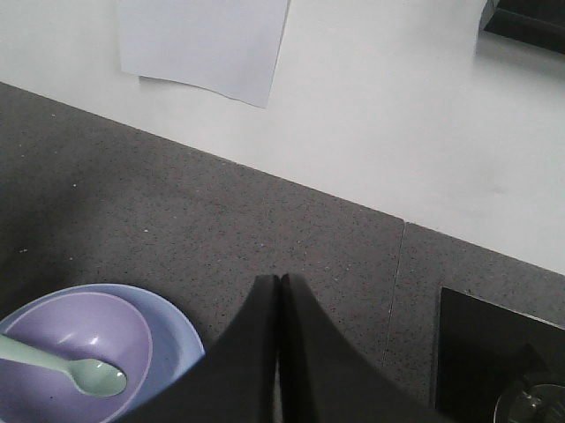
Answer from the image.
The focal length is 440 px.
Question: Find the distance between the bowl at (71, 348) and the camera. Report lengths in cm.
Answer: The depth is 42.6 centimeters.

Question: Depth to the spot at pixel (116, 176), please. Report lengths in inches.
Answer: It's roughly 24.5 inches from the lens.

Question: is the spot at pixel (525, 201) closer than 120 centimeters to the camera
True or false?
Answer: True

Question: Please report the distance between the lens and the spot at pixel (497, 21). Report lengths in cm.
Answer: 39.2 centimeters from the camera.

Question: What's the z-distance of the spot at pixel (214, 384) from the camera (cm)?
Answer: It's roughly 6.7 centimeters from the lens.

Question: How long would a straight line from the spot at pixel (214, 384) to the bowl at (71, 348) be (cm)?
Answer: About 42.5 centimeters.

